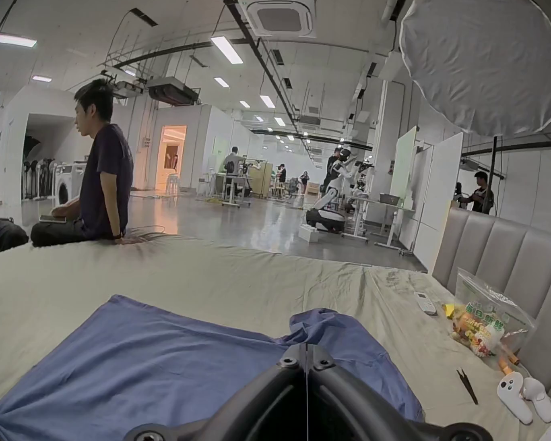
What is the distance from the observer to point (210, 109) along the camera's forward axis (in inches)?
256.46

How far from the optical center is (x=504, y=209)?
4717 mm

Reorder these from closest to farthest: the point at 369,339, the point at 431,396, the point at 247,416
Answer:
the point at 247,416, the point at 431,396, the point at 369,339

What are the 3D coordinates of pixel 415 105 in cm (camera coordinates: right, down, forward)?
(351.3, -317.9, 482.5)

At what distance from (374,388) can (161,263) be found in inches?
29.18

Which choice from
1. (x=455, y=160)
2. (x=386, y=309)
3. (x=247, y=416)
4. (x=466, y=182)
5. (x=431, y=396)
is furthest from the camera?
(x=466, y=182)

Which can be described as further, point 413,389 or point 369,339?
point 369,339

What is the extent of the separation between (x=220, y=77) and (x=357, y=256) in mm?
6890

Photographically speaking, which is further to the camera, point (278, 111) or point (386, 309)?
point (278, 111)

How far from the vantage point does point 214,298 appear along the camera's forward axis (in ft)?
1.873

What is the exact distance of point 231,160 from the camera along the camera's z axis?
6175mm

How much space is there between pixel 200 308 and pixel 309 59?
736.2 cm

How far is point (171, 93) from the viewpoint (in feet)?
18.940

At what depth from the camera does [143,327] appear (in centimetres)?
40.2

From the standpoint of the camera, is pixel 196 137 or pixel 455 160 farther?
pixel 196 137

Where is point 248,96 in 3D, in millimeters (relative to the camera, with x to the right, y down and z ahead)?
(-992, -4121, 6967)

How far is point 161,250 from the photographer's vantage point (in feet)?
2.869

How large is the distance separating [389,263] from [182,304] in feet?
8.933

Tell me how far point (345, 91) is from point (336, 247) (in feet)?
18.162

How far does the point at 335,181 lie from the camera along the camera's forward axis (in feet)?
12.946

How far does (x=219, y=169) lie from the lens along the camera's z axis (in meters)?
7.153

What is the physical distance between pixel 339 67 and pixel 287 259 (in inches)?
269.78

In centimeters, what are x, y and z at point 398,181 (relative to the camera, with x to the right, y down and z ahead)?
(221.7, -78.1, 376.1)
